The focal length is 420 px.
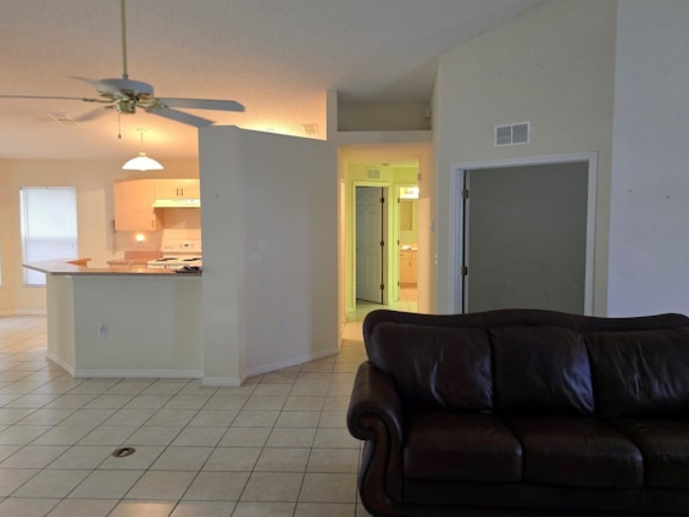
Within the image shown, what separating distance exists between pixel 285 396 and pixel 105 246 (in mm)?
5453

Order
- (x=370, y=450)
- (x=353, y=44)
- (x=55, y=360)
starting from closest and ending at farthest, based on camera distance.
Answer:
1. (x=370, y=450)
2. (x=353, y=44)
3. (x=55, y=360)

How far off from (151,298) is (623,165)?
13.6 feet

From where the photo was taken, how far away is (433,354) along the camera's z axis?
244 centimetres

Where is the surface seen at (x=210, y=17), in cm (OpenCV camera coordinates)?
(-99, -179, 318)

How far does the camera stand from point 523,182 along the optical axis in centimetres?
478

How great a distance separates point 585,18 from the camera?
118 inches

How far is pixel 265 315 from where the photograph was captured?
426cm

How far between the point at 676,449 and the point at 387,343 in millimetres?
1437

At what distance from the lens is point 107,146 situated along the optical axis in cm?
678

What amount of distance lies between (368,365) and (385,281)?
4.91m

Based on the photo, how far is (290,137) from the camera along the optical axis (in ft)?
14.1

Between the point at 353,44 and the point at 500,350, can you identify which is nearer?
the point at 500,350

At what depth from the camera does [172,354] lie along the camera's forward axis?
418 centimetres

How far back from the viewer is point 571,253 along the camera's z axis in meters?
4.61

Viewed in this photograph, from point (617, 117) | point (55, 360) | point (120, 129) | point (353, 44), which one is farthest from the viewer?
point (120, 129)

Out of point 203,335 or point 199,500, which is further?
point 203,335

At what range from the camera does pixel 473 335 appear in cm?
249

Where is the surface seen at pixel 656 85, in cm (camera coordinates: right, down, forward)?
(217, -120, 285)

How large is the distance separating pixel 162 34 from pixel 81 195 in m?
5.10

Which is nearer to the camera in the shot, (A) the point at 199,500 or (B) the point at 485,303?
(A) the point at 199,500

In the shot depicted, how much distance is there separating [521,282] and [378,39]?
308cm

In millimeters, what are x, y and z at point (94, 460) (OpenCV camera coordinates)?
(-1557, 1260, 2722)
